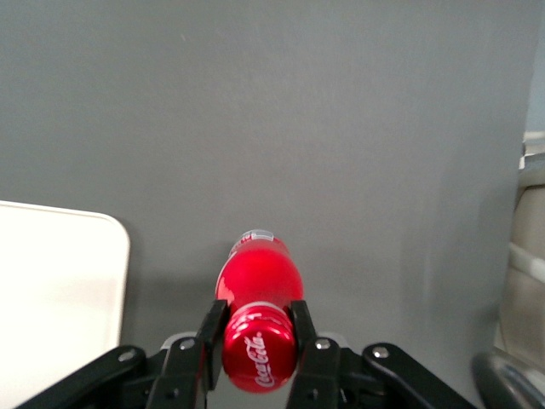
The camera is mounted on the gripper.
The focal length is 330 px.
Question: Say the depth of the spot at (280, 275).
Answer: 6.8 in

Question: Looking at this photo, what's the depth of the spot at (439, 286)?
Answer: 16.2 in

Question: What is the true 3D distance from the spot at (40, 92) to the spot at (439, 286)?
Answer: 20.2 in

